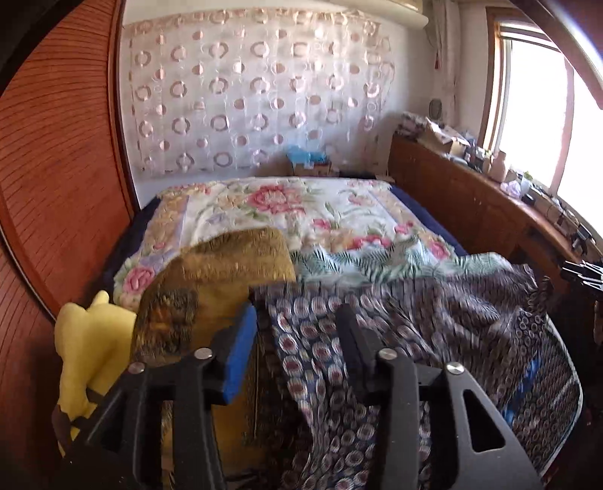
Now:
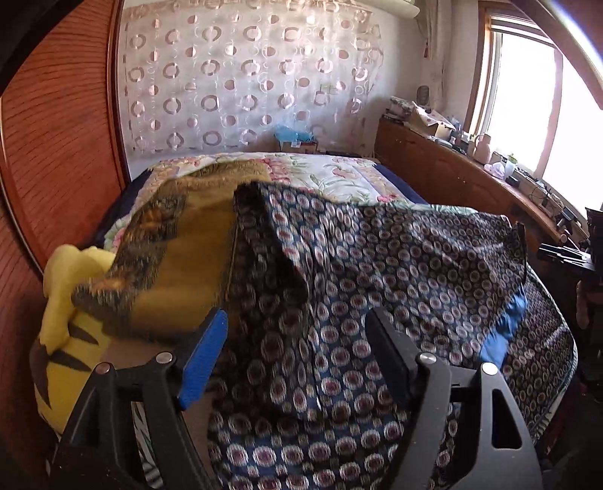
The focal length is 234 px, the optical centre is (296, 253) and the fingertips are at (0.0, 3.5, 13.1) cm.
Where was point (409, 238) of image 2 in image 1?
[440, 322]
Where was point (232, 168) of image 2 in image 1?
[245, 242]
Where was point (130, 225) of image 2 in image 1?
[139, 322]
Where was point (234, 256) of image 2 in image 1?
[258, 386]
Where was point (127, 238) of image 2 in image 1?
[138, 340]
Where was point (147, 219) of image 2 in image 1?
[156, 319]
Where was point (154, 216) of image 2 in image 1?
[164, 316]
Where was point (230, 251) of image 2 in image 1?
[254, 380]
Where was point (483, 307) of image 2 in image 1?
[501, 386]
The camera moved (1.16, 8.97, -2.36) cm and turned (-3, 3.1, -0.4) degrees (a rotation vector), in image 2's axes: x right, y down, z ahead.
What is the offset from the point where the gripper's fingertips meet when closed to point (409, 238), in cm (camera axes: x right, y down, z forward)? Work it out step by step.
Match in image 1: (440, 322)
Lens distortion: too large to triangulate
Estimated depth ≈ 27.1 cm
Right of the camera ≈ 14.4 cm
Down from the camera ≈ -1.9 cm
Offset = (right, down, depth) − fingertips = (14.4, -1.9, 27.1) − (0.0, 3.5, 13.1) = (14.4, -5.4, 14.0) cm
If I closed now, would that point be between the fingertips? no
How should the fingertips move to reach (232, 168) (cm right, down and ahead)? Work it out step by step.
Match in image 1: (245, 242)
Lens distortion: too large to triangulate
Estimated depth ≈ 29.8 cm
Right of the camera ≈ -8.7 cm
Down from the camera ≈ -11.7 cm
Offset = (right, down, depth) − fingertips = (-8.7, -11.7, 29.8) − (0.0, 3.5, 13.1) = (-8.7, -15.2, 16.7) cm
If I closed now, would that point be between the fingertips? no
